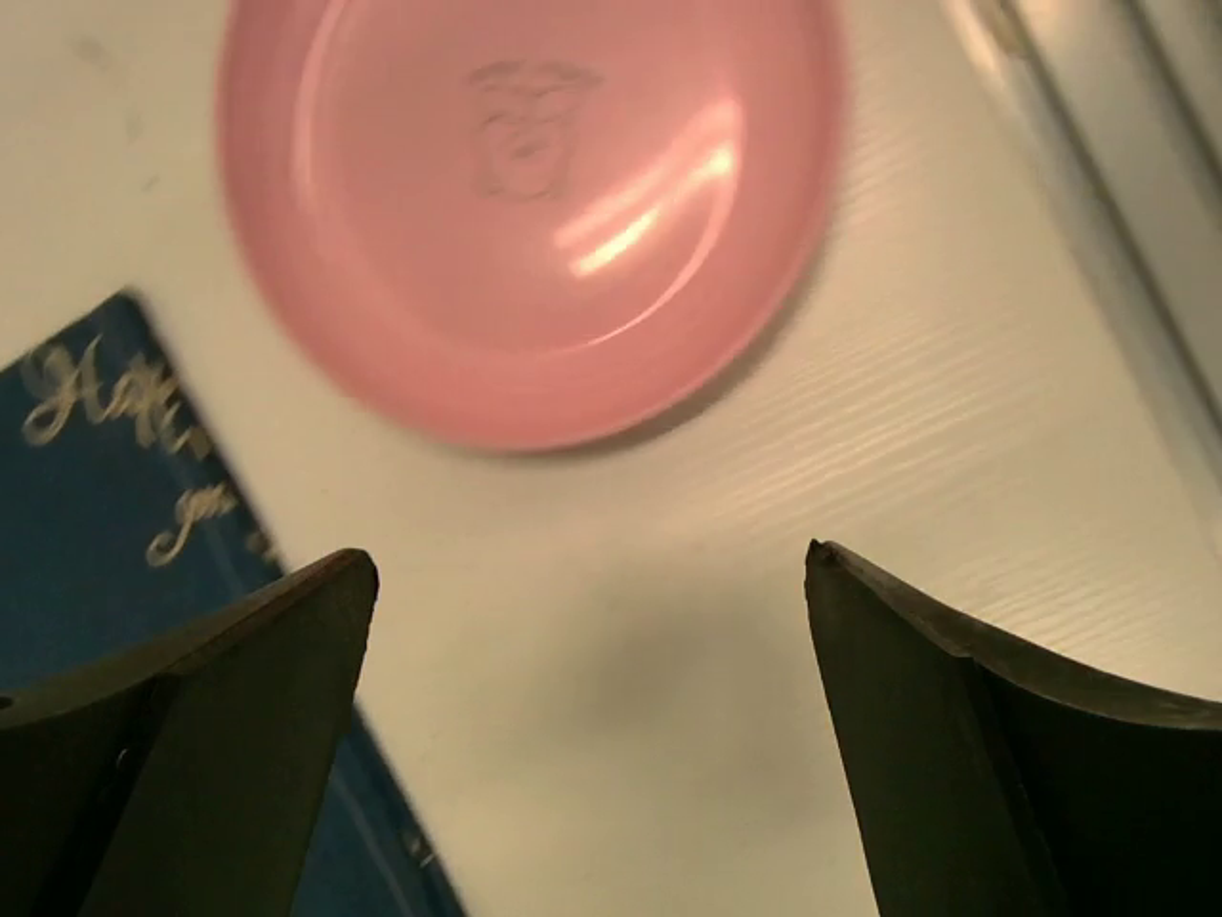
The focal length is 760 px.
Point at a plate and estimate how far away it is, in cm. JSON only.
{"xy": [524, 214], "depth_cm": 25.0}
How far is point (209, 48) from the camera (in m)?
0.267
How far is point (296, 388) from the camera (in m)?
0.277
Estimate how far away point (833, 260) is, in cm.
23.2
